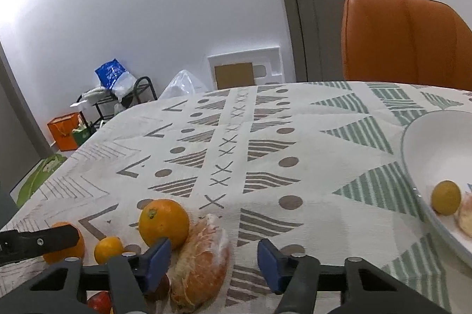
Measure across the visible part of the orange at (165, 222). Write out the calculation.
Physical size ≈ 3.7 cm
Edge pixels: (139, 220), (189, 225)
Apparent size = √((189 - 139)² + (225 - 220)²) = 50 px
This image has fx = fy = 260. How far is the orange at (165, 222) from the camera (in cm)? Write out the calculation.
Distance from the camera = focal length · physical size / apparent size = 260 · 3.7 / 50 = 19.2 cm
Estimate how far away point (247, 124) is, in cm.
31.5
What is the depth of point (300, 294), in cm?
6.7
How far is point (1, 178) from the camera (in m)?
1.883
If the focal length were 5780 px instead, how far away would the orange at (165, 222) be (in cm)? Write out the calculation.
Distance from the camera = focal length · physical size / apparent size = 5780 · 3.7 / 50 = 427.7 cm
